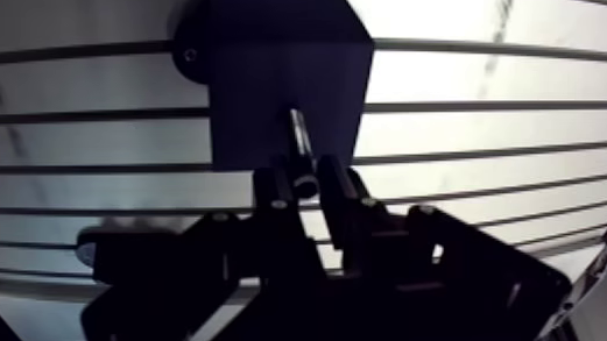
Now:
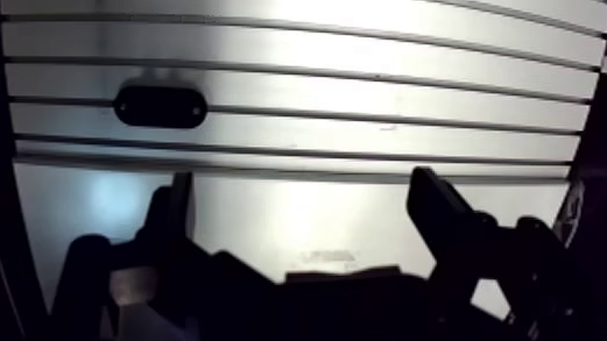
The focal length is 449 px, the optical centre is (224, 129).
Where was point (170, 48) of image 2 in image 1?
[130, 198]
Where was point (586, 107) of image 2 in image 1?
out of view
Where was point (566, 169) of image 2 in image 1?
[604, 229]
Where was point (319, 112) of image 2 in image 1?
hidden
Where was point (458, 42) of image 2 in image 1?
[518, 146]
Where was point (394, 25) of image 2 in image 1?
[440, 145]
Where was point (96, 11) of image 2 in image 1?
[20, 163]
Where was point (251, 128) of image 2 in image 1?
hidden
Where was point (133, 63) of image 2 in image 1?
[87, 213]
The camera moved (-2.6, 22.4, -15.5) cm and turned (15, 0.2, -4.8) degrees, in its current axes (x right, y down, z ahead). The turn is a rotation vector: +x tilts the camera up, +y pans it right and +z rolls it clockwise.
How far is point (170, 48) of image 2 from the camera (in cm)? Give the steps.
Match in image 1: (130, 198)
Lens distortion: small
With the camera's turn undone = (130, 198) rotated by (-15, -0.2, 4.8) degrees = (110, 317)
Parallax in y = 317 − 48 = 269 px
Pixels from centre = 317 − 129 = 188 px
Depth = (focal length × move down − pixels from centre × move ahead) / parallax = (449 × 22.4 − 188 × (-15.5)) / 269 = (10057.6 − (-2914)) / 269 = 12971.6 / 269 = 48.2 cm
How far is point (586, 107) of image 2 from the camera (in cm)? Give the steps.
Match in image 1: out of view, so can't triangulate
Depth ≈ 49.1 cm
